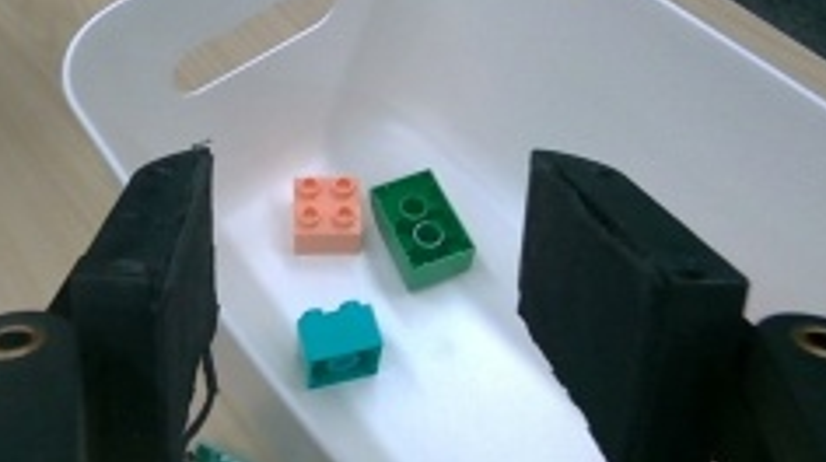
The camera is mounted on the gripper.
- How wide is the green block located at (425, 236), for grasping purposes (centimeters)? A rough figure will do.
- Looks like 3 centimeters.
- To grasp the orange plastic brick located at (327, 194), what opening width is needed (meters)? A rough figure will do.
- About 0.03 meters, judging by the image.
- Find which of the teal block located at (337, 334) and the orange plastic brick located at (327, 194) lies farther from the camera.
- the orange plastic brick
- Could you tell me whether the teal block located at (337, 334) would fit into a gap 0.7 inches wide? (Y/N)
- N
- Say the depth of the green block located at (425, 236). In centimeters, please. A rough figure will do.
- That's 35 centimeters.
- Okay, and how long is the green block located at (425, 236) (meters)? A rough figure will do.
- That's around 0.05 meters.
